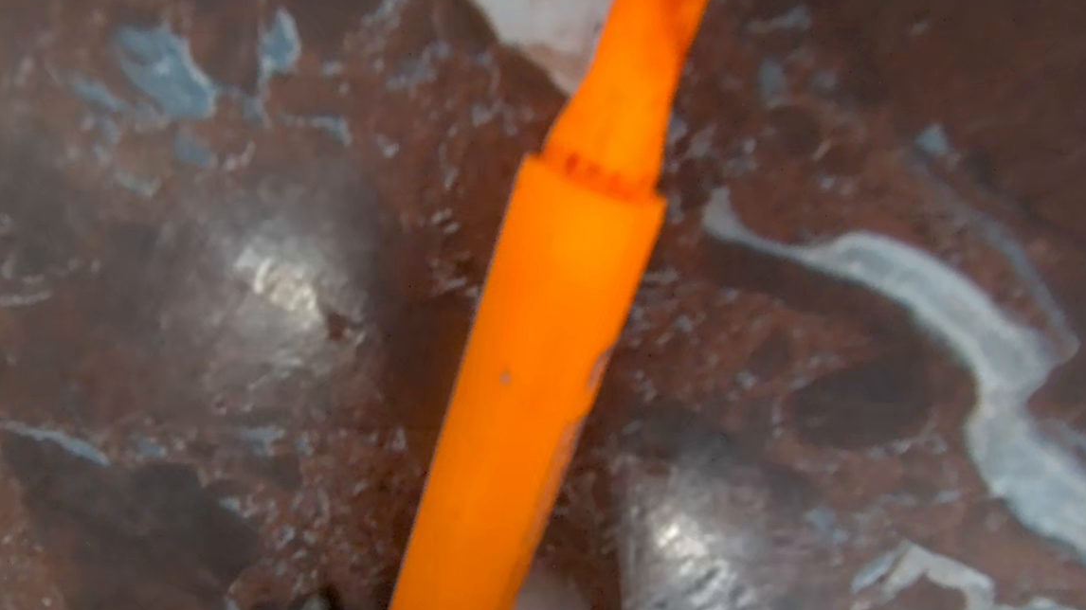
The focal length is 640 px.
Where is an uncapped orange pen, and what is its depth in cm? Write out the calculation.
Pixel: (543, 375)
Endpoints: (469, 334), (601, 378)
Apparent size = sqrt((601 - 469)^2 + (378 - 334)^2) = 139 px
Physical size: about 1.5 cm
Depth = focal length * physical size / apparent size = 640 * 1.5 / 139 = 6.9 cm
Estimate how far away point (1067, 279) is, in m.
0.072
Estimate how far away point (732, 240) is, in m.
0.072
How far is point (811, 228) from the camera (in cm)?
7.2
